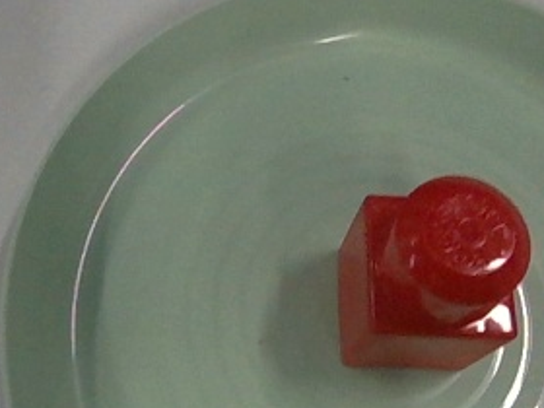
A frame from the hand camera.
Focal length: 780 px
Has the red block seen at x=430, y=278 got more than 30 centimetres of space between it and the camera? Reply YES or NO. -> NO
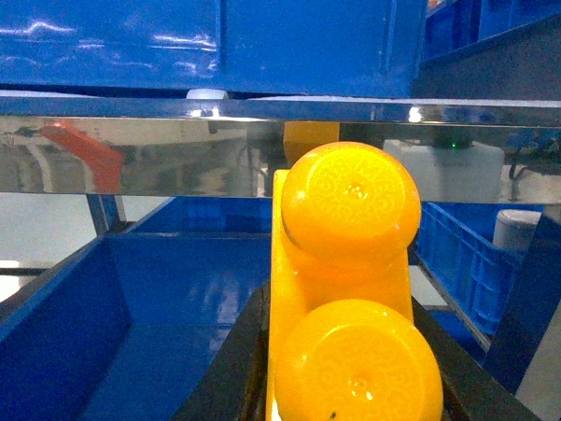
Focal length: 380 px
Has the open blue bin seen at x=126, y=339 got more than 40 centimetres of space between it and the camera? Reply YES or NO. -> YES
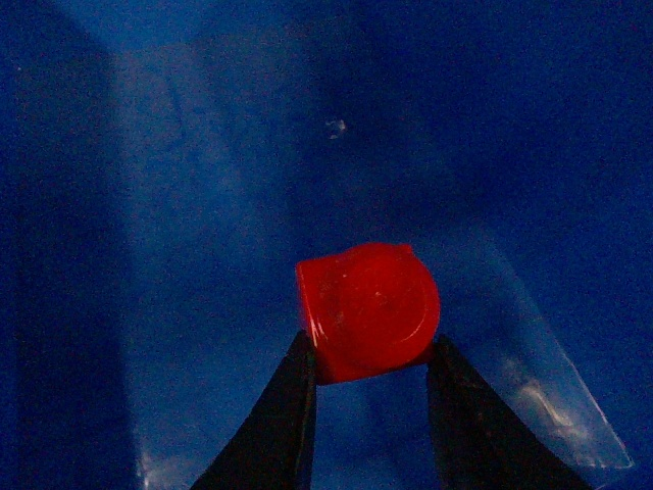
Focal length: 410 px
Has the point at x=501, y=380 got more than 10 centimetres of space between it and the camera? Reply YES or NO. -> YES
